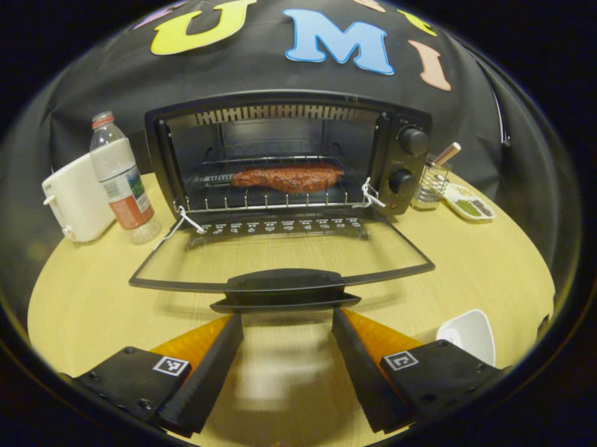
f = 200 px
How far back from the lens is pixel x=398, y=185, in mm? 233 mm.
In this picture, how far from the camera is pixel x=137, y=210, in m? 0.220 m.
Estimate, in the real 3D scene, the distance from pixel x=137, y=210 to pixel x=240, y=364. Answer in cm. 26.4 cm.
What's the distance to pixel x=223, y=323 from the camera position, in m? 0.117 m.
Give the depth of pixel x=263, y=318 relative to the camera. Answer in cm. 16.2 cm.
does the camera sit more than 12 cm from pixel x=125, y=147 Yes.
